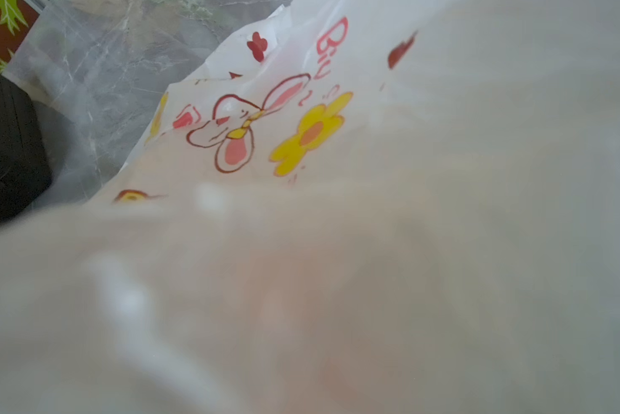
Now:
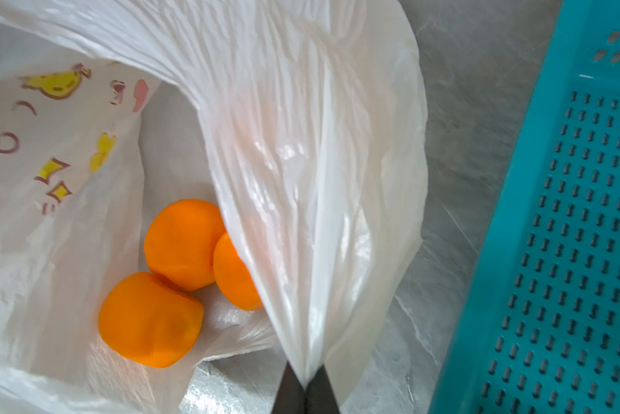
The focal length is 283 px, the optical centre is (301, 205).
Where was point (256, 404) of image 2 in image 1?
out of view
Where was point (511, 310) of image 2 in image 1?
out of view
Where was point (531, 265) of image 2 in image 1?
out of view
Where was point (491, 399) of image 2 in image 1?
out of view
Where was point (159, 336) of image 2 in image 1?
out of view
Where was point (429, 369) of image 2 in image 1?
out of view
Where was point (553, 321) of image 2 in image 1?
out of view
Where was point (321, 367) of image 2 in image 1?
moved
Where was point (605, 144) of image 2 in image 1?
out of view
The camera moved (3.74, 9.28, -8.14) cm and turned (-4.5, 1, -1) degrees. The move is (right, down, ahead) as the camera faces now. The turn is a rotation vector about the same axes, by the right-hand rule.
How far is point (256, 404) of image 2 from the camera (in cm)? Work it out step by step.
Same point in image 1: out of view, so can't triangulate
Estimated depth ≈ 23.1 cm
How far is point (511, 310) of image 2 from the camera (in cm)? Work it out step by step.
Same point in image 1: out of view, so can't triangulate
Estimated depth ≈ 20.3 cm
